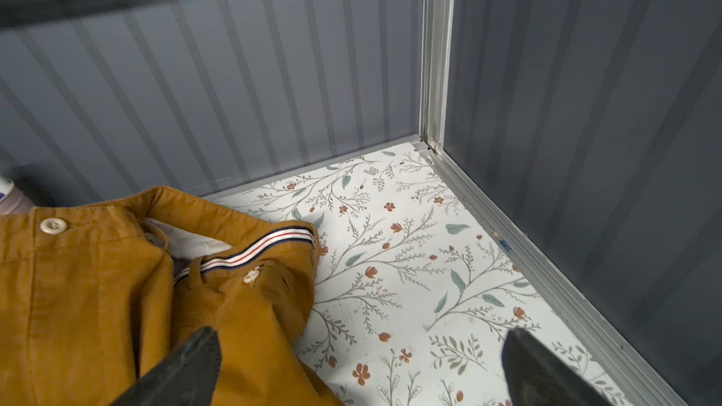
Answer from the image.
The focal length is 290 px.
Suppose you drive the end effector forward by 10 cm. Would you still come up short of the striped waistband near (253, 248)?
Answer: yes
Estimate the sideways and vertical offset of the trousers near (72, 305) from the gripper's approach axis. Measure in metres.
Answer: left 0.22 m and down 0.09 m
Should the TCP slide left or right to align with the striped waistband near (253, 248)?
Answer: left
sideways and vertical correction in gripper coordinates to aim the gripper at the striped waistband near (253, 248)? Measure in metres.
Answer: left 0.14 m and down 0.14 m
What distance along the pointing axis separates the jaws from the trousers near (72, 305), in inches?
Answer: 4 in
